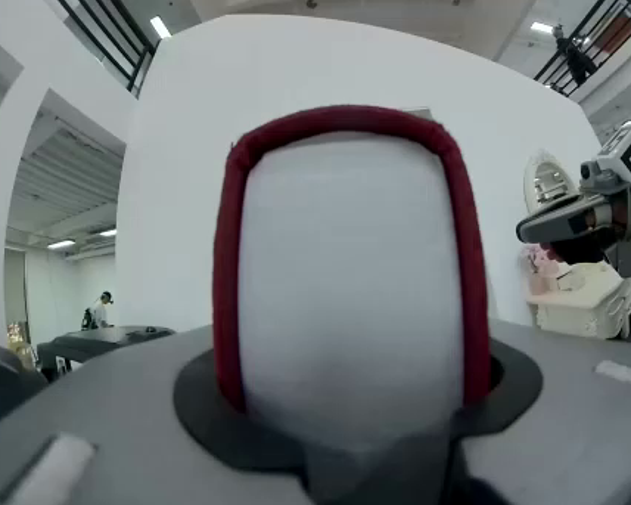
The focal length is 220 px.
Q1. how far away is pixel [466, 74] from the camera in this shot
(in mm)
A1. 1058

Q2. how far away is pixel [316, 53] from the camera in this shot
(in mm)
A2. 1214

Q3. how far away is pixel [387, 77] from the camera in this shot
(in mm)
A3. 1135

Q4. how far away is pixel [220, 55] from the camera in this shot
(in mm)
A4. 1326

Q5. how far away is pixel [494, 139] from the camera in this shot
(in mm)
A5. 1022

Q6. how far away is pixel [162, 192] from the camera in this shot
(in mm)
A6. 1288

